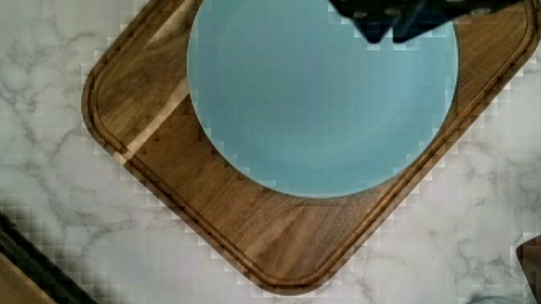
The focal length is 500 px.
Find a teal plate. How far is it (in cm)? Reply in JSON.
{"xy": [322, 106], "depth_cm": 47.9}
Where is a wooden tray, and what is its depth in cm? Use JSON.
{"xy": [288, 238], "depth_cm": 48.8}
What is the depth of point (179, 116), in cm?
50.1
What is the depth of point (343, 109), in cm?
47.8
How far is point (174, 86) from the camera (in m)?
0.503
